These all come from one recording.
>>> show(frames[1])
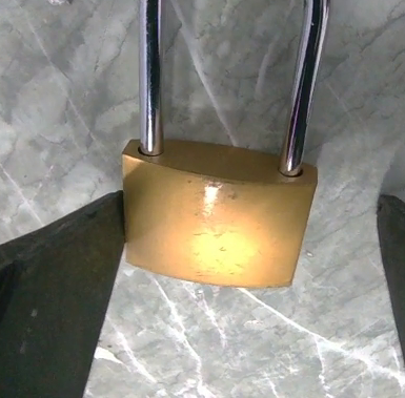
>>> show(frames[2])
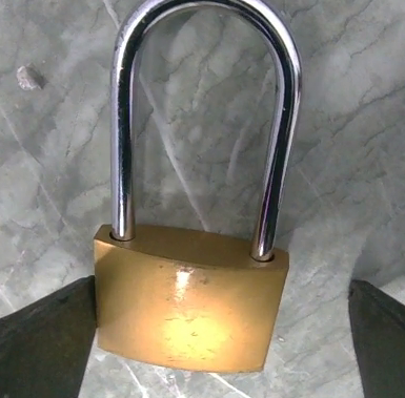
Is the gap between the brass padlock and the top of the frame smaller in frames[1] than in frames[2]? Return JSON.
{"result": "yes"}

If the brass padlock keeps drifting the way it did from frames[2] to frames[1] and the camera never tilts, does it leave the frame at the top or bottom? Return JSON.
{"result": "top"}

